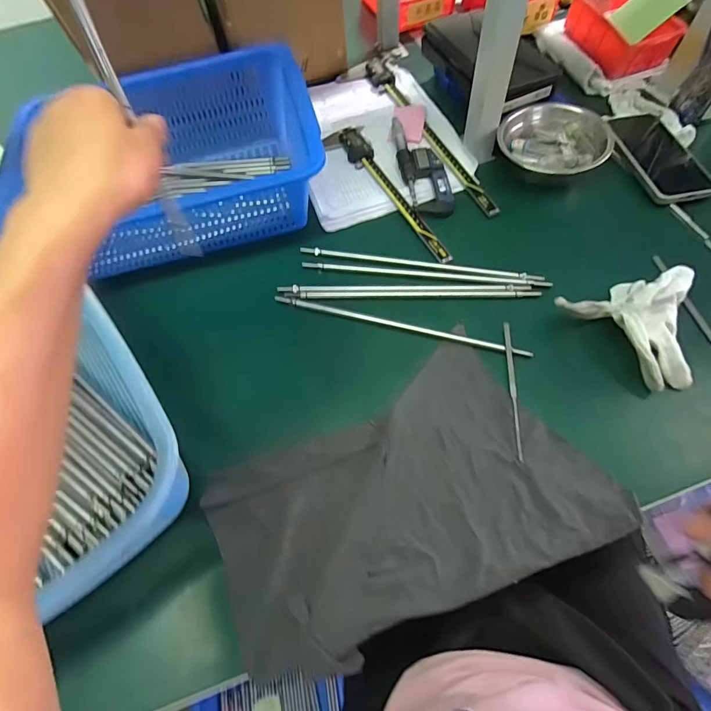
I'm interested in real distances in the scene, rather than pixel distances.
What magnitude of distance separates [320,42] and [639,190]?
48.5 centimetres

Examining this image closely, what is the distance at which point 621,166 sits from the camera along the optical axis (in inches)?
19.52

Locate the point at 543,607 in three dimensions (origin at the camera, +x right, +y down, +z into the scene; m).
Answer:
(0.191, 0.255, 0.413)

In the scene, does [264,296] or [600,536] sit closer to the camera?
[600,536]

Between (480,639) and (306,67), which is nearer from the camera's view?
(480,639)

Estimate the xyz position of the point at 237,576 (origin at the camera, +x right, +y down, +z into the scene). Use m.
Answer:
(-0.094, 0.176, 0.325)

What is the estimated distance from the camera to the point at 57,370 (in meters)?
0.204

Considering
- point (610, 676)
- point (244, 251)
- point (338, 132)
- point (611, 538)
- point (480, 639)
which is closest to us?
point (611, 538)

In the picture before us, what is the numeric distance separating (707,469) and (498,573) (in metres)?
0.218

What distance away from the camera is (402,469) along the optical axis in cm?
36.2

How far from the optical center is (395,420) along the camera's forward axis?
0.381m

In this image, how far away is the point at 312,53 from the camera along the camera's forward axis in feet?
1.993

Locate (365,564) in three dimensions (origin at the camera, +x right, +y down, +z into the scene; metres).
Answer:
(0.008, 0.169, 0.331)

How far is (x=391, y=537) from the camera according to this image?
339mm

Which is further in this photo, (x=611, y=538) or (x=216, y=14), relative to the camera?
(x=216, y=14)

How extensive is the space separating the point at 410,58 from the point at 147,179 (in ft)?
1.967

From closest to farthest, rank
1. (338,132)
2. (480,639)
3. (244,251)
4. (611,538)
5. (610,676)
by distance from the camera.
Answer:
(611,538)
(610,676)
(480,639)
(244,251)
(338,132)

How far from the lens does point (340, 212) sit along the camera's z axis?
51.8cm

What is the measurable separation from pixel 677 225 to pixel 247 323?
49.6cm

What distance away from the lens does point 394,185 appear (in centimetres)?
52.5

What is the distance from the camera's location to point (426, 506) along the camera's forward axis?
1.138 feet

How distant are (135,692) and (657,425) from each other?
1.718 ft

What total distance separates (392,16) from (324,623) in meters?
0.799
